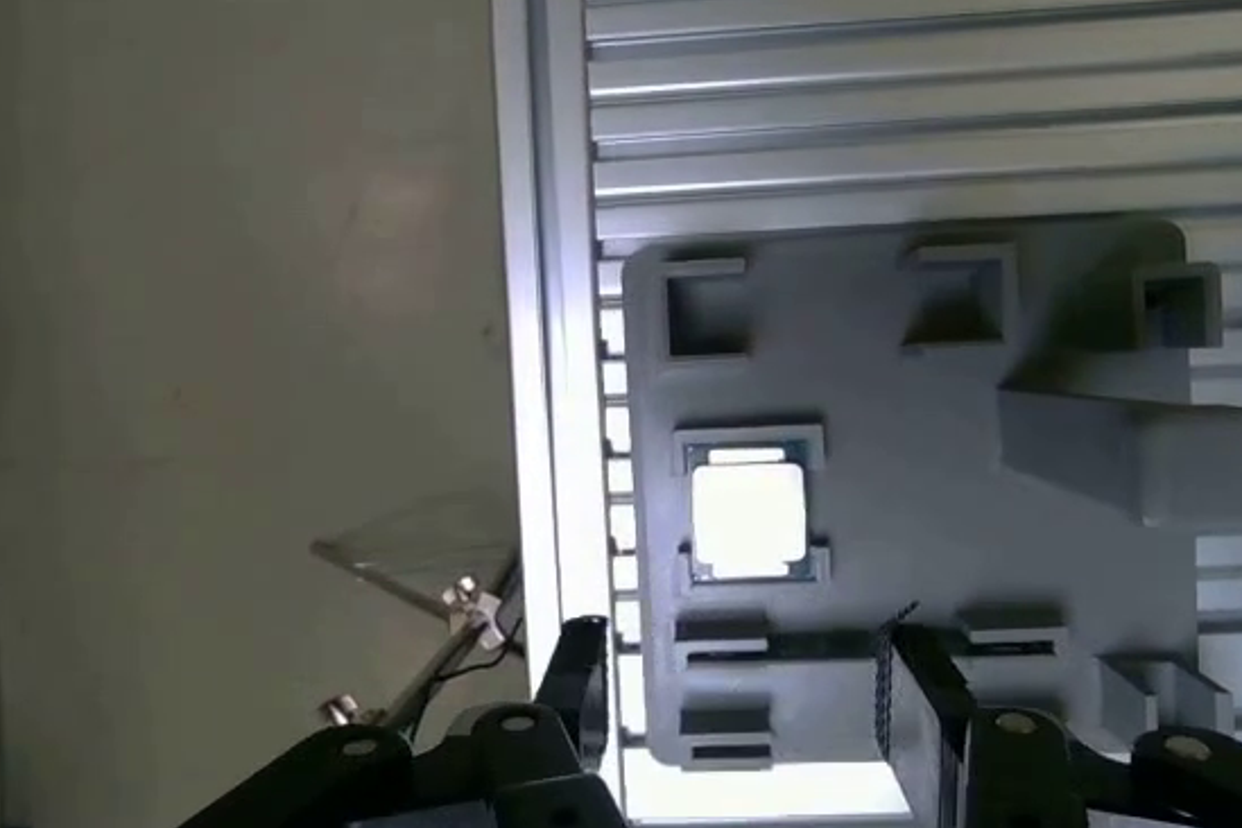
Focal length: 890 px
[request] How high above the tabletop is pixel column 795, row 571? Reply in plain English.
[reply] It's 0.018 m up.
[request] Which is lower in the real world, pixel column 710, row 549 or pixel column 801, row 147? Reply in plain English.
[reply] It's pixel column 801, row 147.
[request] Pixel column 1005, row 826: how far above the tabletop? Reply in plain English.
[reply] It's 0.272 m up.
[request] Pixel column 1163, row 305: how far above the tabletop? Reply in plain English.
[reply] It's 0.027 m up.
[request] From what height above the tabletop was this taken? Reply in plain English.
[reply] The camera is at 0.354 m.
